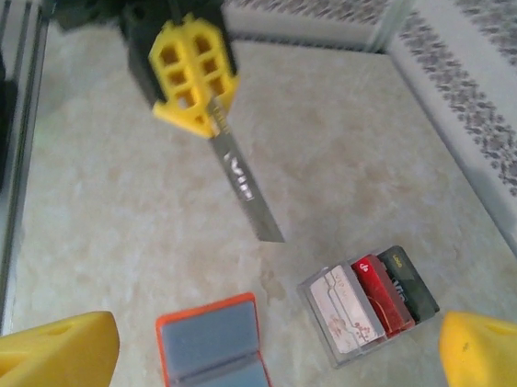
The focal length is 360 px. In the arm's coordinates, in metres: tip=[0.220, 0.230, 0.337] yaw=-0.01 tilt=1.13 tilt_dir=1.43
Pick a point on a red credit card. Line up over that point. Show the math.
Red credit card: pixel (384, 300)
Spot straight below the gripper: below the image
Error right in the image ~ 0.199 m
Error up in the image ~ 0.127 m
Image right, in the arm's axes = (cos(yaw), sin(yaw)) = (cos(-0.01), sin(-0.01)) = (1.000, -0.010)
Image up, in the arm's axes = (-sin(yaw), cos(yaw)) = (0.010, 1.000)
Move = error right * image right + error up * image up = 0.199 * (1.000, -0.010) + 0.127 * (0.010, 1.000) = (0.200, 0.125) m
Target = tip + move = (0.220, 0.230) + (0.200, 0.125) = (0.420, 0.355) m
Distance to move = sqrt(0.200**2 + 0.125**2) = 0.236 m
Lined up already (within 0.02 m)? 0.236 >= 0.02, so no
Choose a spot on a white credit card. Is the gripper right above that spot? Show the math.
White credit card: pixel (352, 323)
Spot straight below the gripper: below the image
Error right in the image ~ 0.168 m
Error up in the image ~ 0.107 m
Image right, in the arm's axes = (cos(yaw), sin(yaw)) = (cos(-0.01), sin(-0.01)) = (1.000, -0.010)
Image up, in the arm's axes = (-sin(yaw), cos(yaw)) = (0.010, 1.000)
Move = error right * image right + error up * image up = 0.168 * (1.000, -0.010) + 0.107 * (0.010, 1.000) = (0.169, 0.105) m
Target = tip + move = (0.220, 0.230) + (0.169, 0.105) = (0.389, 0.335) m
Distance to move = sqrt(0.169**2 + 0.105**2) = 0.199 m
Lined up (within 0.02 m)? 0.199 >= 0.02, so no
